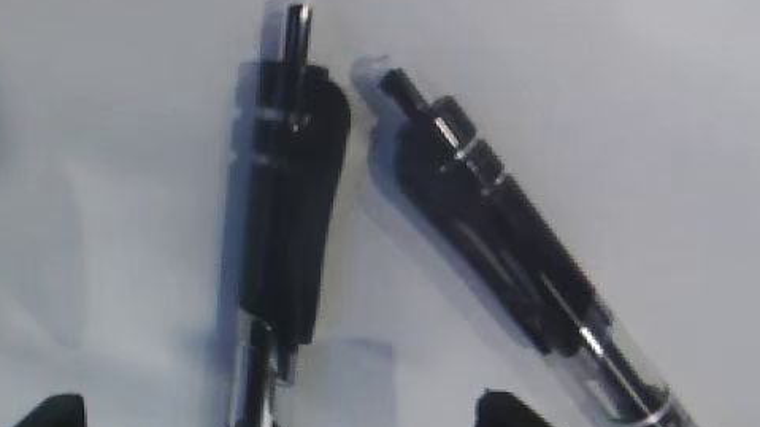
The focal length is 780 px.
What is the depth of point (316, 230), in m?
0.130
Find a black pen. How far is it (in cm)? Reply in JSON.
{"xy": [449, 173], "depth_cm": 12.8}
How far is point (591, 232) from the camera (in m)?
0.138
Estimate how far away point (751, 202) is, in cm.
13.7
